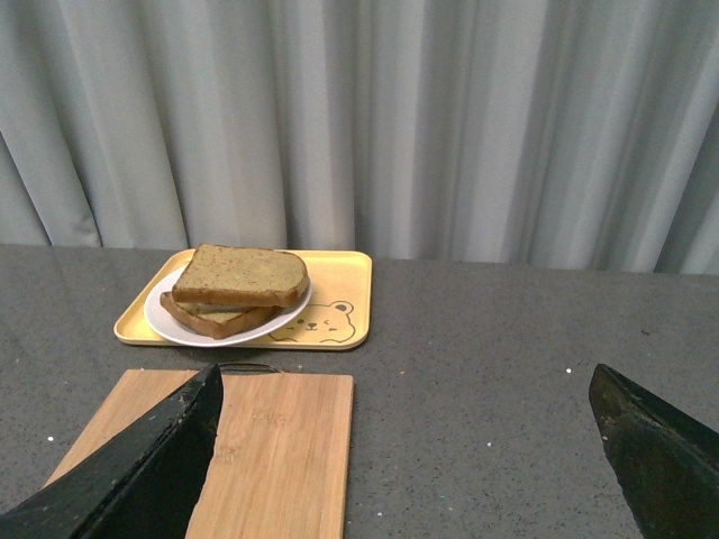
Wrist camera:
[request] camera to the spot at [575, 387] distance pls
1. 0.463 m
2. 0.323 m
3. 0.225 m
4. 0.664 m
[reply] 1. 0.463 m
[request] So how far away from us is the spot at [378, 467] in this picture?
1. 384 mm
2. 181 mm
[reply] 1. 384 mm
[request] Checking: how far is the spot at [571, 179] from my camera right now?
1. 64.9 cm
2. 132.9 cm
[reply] 1. 64.9 cm
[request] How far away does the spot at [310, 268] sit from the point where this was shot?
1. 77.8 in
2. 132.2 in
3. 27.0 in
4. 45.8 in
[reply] 3. 27.0 in
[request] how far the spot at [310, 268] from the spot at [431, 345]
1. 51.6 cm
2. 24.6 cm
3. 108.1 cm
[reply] 2. 24.6 cm
